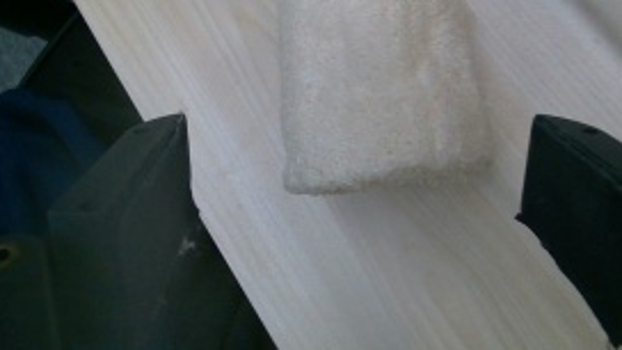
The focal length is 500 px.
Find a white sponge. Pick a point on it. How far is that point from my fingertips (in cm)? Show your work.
Where the fingertips would meet: pixel (351, 143), depth: about 11.2 cm
White sponge: pixel (383, 104), depth: about 13.4 cm
Forward = object depth - fingertip depth = 13.4 - 11.2 = 2.2 cm
Right of the fingertips: about 1.0 cm
Down from the fingertips: about -0.9 cm
Straight-line distance = sqrt(forward^2 + right^2 + down^2) = sqrt(2.2^2 + 1.0^2 + (-0.9)^2) = 2.6 cm
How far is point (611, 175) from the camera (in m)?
0.074
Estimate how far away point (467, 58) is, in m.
0.147
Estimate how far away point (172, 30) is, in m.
0.241
